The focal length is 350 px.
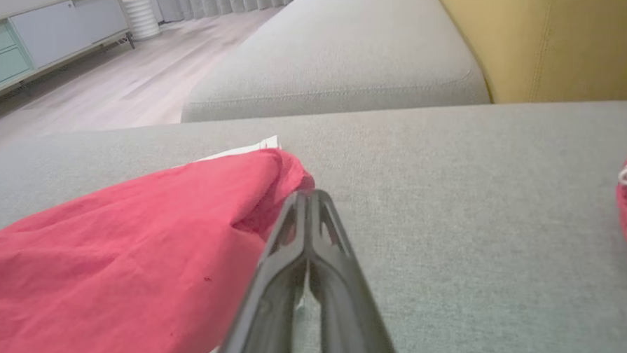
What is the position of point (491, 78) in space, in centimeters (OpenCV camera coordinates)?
(29.3, -16.2, 56.9)

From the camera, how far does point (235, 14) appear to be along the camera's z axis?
11.818 ft

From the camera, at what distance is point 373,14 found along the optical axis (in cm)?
85.8

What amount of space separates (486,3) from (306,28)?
1.280 feet

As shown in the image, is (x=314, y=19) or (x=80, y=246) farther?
(x=314, y=19)

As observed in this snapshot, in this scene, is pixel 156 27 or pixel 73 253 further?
pixel 156 27

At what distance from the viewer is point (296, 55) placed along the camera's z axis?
2.158 ft

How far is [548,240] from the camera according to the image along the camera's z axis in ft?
0.662

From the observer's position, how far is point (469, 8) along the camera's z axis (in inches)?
28.67

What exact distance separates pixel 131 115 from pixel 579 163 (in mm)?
1715

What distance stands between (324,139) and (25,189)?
33.2 centimetres

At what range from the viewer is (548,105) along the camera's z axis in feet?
1.176

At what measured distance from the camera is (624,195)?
0.178m

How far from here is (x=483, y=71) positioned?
0.609 metres

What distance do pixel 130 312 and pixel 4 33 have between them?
102.07 inches

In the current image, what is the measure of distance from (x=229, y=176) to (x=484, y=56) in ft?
1.862

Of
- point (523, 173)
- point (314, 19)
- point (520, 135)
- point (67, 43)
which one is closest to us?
point (523, 173)

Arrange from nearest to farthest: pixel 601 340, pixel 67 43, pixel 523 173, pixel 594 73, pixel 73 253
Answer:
pixel 601 340 < pixel 73 253 < pixel 523 173 < pixel 594 73 < pixel 67 43

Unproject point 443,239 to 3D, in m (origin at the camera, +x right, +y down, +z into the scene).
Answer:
(0.079, 0.038, 0.213)

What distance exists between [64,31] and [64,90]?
1.530 ft

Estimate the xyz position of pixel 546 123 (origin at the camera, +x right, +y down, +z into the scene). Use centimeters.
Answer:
(21.2, -4.8, 31.4)

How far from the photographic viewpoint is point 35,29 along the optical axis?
2.072 m

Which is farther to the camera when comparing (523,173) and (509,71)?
(509,71)
